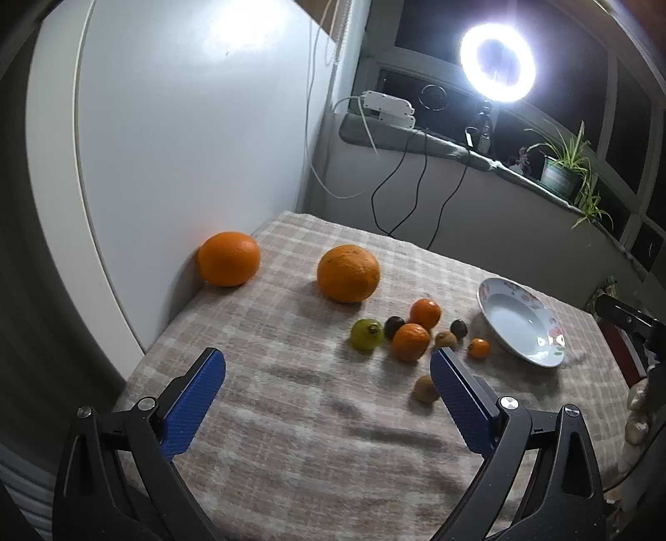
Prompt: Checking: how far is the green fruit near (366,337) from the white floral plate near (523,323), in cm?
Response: 28.4

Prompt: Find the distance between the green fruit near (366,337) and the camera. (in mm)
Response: 238

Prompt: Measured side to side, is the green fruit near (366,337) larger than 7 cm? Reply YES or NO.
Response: NO.

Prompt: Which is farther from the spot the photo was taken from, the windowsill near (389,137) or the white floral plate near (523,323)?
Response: windowsill

